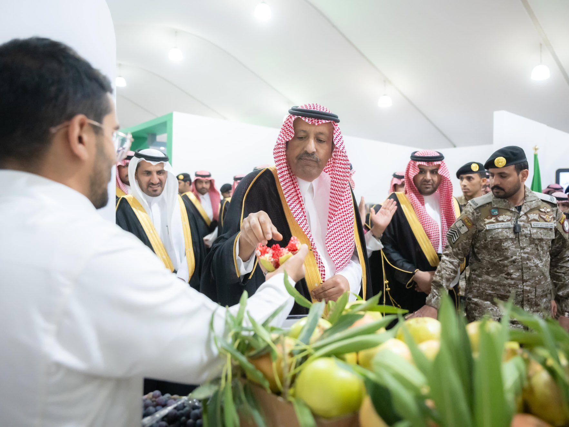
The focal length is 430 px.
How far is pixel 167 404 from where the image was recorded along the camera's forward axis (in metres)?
1.21

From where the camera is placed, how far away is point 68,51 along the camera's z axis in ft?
3.07

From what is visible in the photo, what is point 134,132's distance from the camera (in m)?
9.62

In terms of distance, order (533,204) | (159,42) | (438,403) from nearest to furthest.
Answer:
1. (438,403)
2. (533,204)
3. (159,42)

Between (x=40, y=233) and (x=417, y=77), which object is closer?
(x=40, y=233)

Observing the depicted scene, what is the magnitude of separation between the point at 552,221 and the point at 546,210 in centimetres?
9

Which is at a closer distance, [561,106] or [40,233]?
[40,233]

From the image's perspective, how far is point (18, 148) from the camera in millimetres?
889

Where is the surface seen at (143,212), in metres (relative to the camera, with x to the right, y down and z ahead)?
(-1.33, -0.01, 4.08)

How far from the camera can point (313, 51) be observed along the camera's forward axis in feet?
33.5

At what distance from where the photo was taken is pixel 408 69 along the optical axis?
9.63m

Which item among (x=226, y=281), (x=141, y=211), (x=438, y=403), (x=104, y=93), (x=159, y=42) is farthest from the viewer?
(x=159, y=42)

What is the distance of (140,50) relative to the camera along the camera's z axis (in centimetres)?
1220

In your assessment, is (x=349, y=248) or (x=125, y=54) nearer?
(x=349, y=248)

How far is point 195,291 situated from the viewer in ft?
2.88

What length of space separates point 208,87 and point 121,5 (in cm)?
437

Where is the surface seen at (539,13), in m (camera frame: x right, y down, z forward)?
(4.36, -3.42, 7.22)

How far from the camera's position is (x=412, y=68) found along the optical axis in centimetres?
960

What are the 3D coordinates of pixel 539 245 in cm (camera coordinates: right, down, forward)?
(177, 22, 293)

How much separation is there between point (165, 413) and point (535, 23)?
28.6ft

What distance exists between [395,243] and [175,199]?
2.26 meters

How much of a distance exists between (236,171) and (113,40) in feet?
21.1

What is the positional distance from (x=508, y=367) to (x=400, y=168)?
26.9 feet
